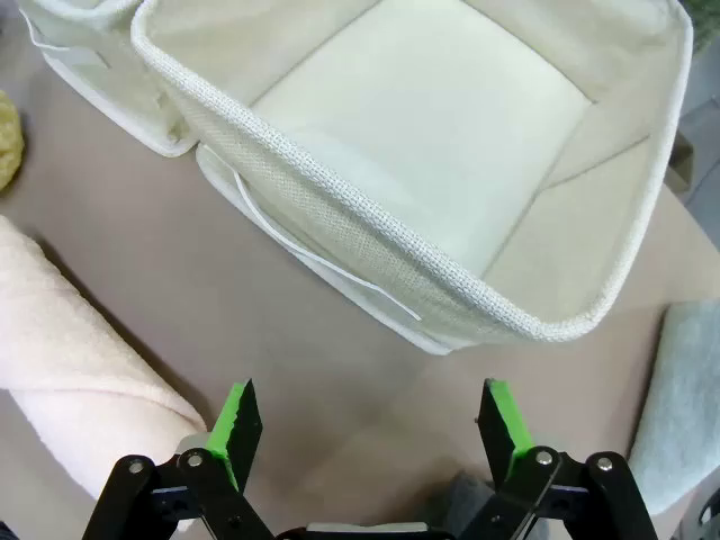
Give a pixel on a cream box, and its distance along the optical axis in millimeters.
(450, 280), 121 mm
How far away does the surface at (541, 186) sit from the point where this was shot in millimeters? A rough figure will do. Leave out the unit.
283
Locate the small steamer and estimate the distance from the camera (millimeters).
not in the image
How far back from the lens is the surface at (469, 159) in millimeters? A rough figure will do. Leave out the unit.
278
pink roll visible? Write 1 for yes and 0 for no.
1
